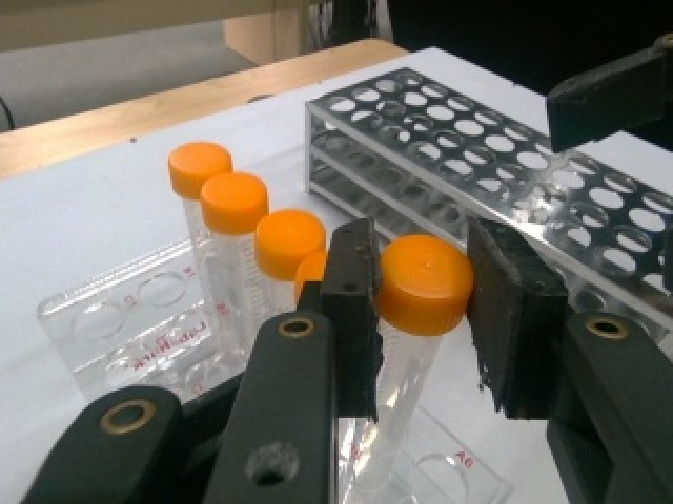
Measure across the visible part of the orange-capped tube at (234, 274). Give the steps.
True span ≈ 6.5 cm
Endpoints: (234, 173), (234, 355)
Span in the image = 355 - 173 = 182 px
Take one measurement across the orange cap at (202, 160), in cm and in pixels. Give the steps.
True span ≈ 2.1 cm
Endpoints: (173, 186), (219, 146)
Span in the image = √((219 - 173)² + (186 - 146)²) = 61 px
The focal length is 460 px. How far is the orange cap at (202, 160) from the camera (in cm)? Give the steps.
Depth = focal length · true span / span in the image = 460 · 2.1 / 61 = 15.8 cm
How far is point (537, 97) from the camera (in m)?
0.519
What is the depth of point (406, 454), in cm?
14.2
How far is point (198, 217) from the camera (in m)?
0.160
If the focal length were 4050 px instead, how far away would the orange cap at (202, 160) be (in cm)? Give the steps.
Depth = focal length · true span / span in the image = 4050 · 2.1 / 61 = 139.4 cm
